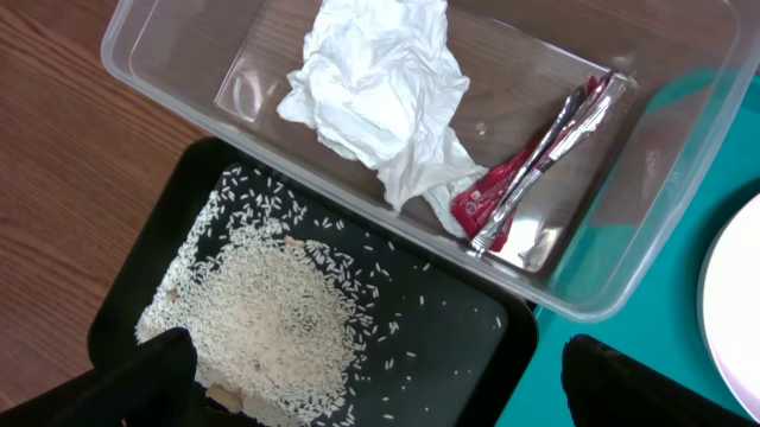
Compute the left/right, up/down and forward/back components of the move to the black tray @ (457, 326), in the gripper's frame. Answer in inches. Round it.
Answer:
right 2 in; down 5 in; forward 6 in
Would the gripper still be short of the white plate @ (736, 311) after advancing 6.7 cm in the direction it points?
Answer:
yes
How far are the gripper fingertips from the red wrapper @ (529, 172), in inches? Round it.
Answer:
7 in
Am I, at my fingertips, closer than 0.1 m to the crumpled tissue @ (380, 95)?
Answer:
no
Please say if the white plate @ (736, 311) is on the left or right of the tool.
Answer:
right
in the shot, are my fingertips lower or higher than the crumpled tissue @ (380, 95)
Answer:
lower
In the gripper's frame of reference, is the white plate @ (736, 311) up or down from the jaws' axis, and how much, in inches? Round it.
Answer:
down 4 in
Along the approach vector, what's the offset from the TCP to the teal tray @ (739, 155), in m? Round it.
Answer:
0.18 m
